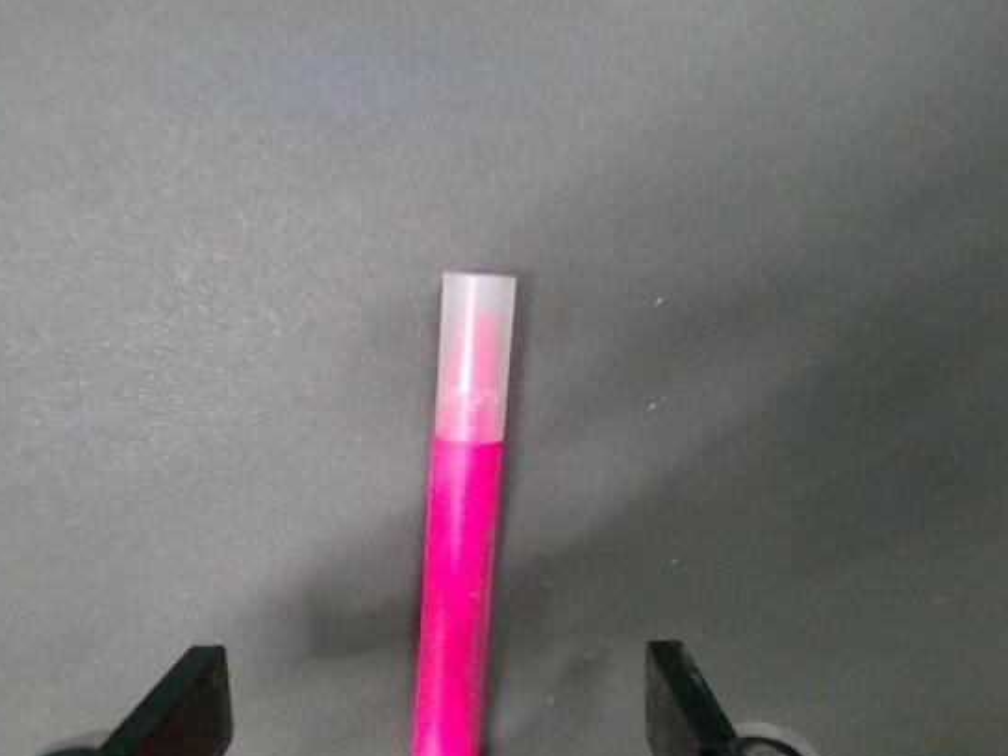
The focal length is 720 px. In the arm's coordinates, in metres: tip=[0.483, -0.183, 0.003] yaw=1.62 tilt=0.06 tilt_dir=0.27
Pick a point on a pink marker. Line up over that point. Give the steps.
Pink marker: at (464, 616)
Spot straight below the gripper: (440, 689)
Error right in the picture ≈ 0.006 m
Error up in the picture ≈ 0.018 m
Picture right, in the arm's axes = (cos(yaw), sin(yaw)) = (cos(1.62), sin(1.62)) = (-0.049, 0.999)
Picture up, in the arm's axes = (-sin(yaw), cos(yaw)) = (-0.999, -0.049)
Move = error right × picture right + error up × picture up = 0.006 × (-0.049, 0.999) + 0.018 × (-0.999, -0.049) = (-0.018, 0.005) m
Goal = tip + move = (0.483, -0.183) + (-0.018, 0.005) = (0.465, -0.178) m
Distance to move = √((-0.018)² + 0.005²) = 0.019 m
Lined up to begin with (within 0.02 m)? 0.019 < 0.02, so yes
